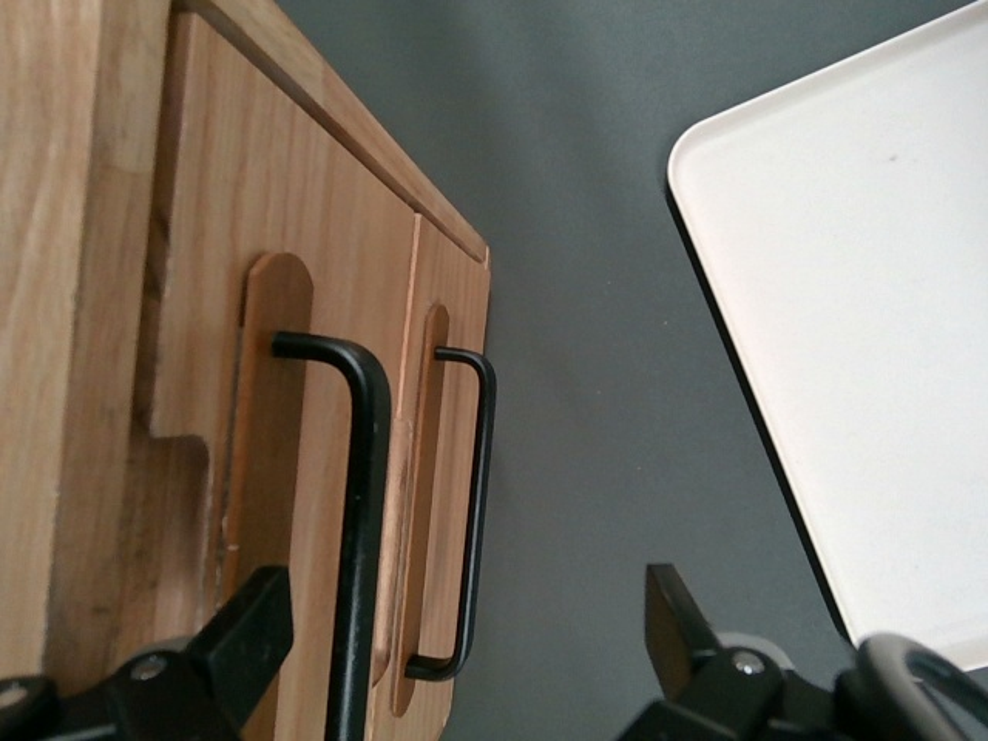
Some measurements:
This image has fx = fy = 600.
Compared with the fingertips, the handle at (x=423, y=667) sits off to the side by 30 millimetres left.
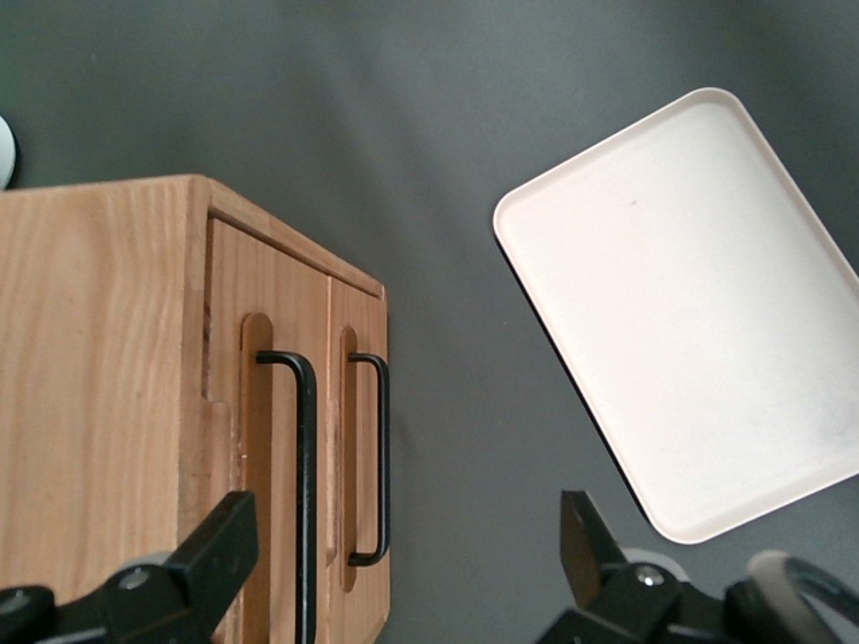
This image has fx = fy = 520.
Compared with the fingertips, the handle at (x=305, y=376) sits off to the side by 60 millimetres left.
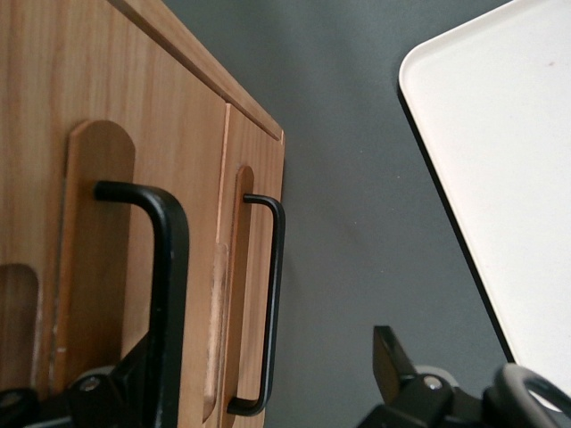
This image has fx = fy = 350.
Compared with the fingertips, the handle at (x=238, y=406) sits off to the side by 30 millimetres left.
